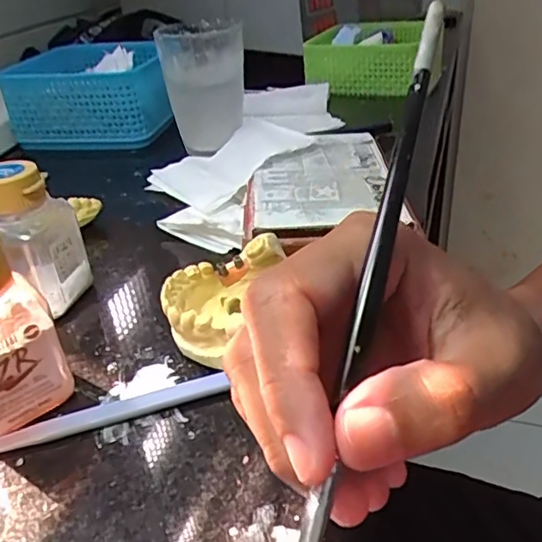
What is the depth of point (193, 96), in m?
0.426
